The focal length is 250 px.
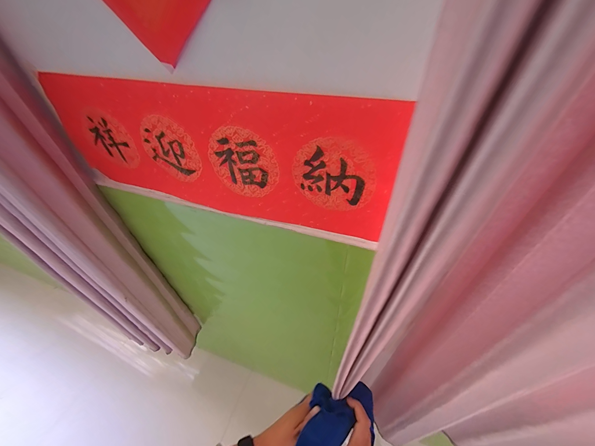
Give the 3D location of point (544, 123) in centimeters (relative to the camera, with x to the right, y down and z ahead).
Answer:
(22.1, -8.9, 22.6)

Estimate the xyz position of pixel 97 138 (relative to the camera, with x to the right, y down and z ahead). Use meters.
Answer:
(-0.369, -0.156, 0.469)

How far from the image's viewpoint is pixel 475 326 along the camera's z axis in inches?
13.00

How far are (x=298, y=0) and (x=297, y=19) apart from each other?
23 millimetres

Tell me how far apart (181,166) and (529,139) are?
0.483 m

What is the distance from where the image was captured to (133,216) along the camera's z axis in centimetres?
65.0

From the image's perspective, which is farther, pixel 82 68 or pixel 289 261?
pixel 289 261

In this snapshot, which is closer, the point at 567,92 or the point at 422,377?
the point at 567,92

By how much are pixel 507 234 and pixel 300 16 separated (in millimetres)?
364

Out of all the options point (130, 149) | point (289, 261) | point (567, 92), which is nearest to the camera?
point (567, 92)

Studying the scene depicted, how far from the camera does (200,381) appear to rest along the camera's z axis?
160.0 centimetres

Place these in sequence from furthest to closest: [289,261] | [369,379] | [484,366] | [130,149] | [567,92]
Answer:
[289,261], [369,379], [130,149], [484,366], [567,92]

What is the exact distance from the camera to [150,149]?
45.4 centimetres

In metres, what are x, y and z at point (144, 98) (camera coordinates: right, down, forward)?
(-0.227, -0.185, 0.376)

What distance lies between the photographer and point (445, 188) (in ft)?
0.445

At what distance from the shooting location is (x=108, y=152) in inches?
19.43

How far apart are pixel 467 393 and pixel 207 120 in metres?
0.569

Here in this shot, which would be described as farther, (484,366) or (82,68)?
(82,68)

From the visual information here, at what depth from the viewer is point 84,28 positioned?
34.7 cm

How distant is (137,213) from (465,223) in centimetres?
69.5

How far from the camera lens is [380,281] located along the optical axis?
7.78 inches

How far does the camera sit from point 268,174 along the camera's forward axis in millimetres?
407

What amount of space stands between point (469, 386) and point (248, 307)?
138.7 cm
